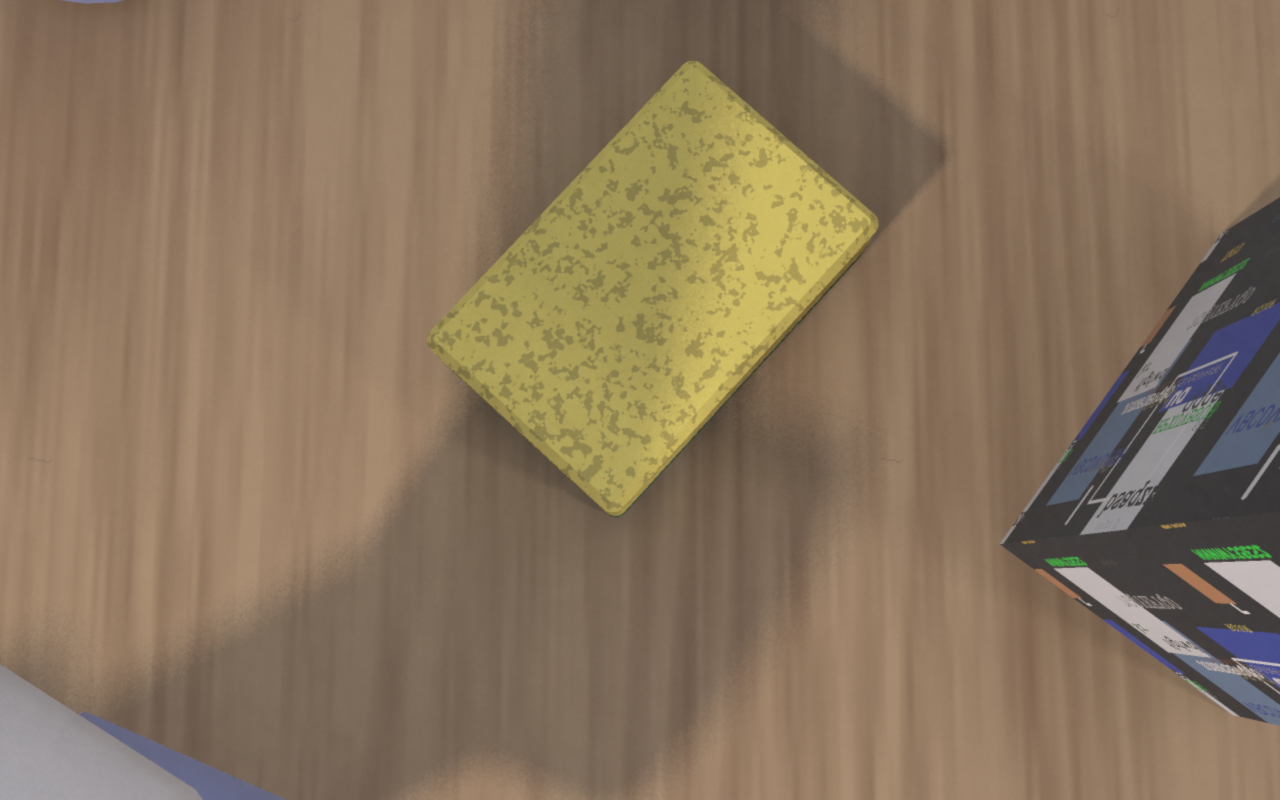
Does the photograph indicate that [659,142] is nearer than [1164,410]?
No

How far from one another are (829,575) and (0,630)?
0.623 feet

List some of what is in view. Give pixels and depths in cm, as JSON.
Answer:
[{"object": "sponge", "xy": [653, 287], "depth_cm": 29.5}]

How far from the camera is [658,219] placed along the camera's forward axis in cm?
29.7

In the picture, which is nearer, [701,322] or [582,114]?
[701,322]

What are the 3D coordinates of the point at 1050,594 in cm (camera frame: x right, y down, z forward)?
(9.3, 4.4, 31.1)

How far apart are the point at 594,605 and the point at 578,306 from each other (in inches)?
2.72

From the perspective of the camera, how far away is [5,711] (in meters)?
0.178

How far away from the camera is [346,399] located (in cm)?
31.9

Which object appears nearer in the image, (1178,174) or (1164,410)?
(1164,410)

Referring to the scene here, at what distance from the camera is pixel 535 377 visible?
293 mm

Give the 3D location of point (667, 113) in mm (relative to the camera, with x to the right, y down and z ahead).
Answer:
(6, -63, 300)

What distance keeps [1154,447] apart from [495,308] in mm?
136

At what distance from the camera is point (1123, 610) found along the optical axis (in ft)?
0.936

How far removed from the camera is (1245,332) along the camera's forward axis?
0.242m

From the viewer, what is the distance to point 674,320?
0.294m

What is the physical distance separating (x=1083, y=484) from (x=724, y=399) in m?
0.077

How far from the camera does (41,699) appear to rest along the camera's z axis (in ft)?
0.627
